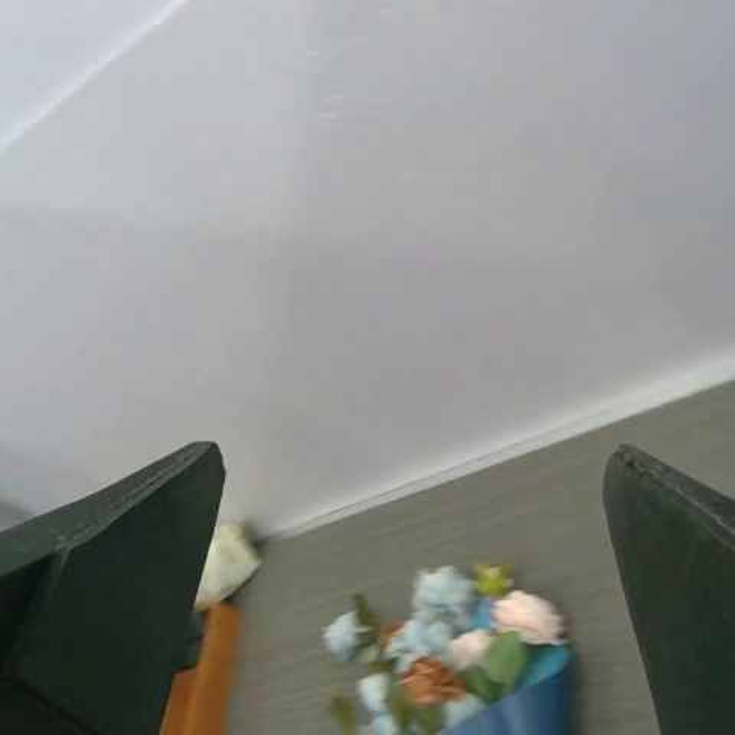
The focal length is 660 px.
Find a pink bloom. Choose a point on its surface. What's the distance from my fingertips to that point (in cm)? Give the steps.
Where the fingertips would meet: at (407, 456), depth ≈ 14.9 cm
Pink bloom: at (525, 616), depth ≈ 61.8 cm
Forward = object depth − fingertip depth = 61.8 − 14.9 = 46.9 cm
Right of the fingertips ≈ 10.1 cm
Down from the fingertips ≈ 20.7 cm
Straight-line distance = √(forward² + right² + down²) = √(46.9² + 10.1² + 20.7²) = 52.3 cm
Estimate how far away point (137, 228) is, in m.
0.610
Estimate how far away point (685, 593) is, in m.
0.103
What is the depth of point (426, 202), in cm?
58.7
